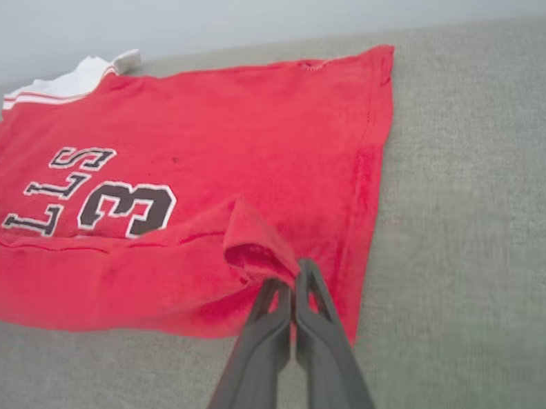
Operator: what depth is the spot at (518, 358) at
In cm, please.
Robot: 15.6 centimeters
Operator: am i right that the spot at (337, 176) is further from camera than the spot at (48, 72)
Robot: Nope
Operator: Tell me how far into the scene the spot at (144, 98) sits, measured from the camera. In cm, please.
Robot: 34.2 centimeters
